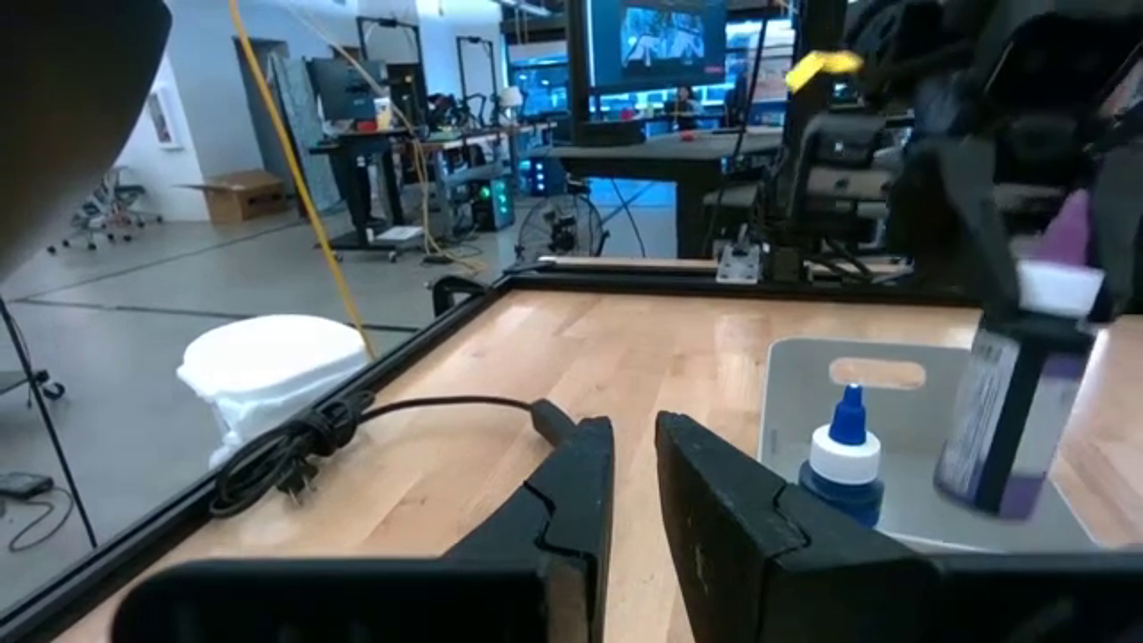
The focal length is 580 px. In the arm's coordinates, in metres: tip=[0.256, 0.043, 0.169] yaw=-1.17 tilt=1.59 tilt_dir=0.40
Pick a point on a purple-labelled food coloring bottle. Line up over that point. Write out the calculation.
Purple-labelled food coloring bottle: pixel (1004, 415)
Where the gripper would land: below the picture
Error right in the picture: about 0.151 m
Error up in the picture: about 0.098 m
Picture right, in the arm's axes = (cos(yaw), sin(yaw)) = (cos(-1.17), sin(-1.17)) = (0.390, -0.921)
Picture up, in the arm's axes = (-sin(yaw), cos(yaw)) = (0.921, 0.390)
Move = error right * picture right + error up * picture up = 0.151 * (0.390, -0.921) + 0.098 * (0.921, 0.390) = (0.149, -0.101) m
Target = tip + move = (0.256, 0.043) + (0.149, -0.101) = (0.405, -0.058) m
Distance to move = sqrt(0.149^2 + (-0.101)^2) = 0.180 m
Lined up before moving (within 0.02 m)? 0.180 >= 0.02, so no
